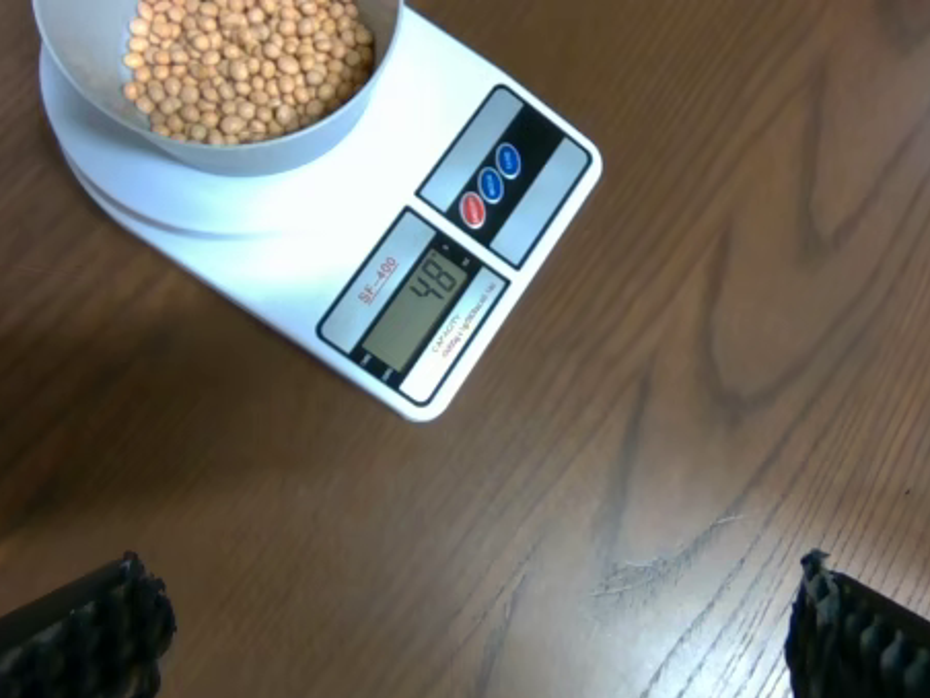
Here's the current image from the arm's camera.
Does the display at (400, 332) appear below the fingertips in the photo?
no

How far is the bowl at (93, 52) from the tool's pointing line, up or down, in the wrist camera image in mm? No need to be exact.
71 mm up

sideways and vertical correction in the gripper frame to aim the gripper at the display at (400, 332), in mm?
35 mm to the left, 35 mm down

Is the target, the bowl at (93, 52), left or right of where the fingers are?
left

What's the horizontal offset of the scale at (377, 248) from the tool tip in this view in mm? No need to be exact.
44 mm to the left

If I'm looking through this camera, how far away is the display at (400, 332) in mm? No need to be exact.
276 mm

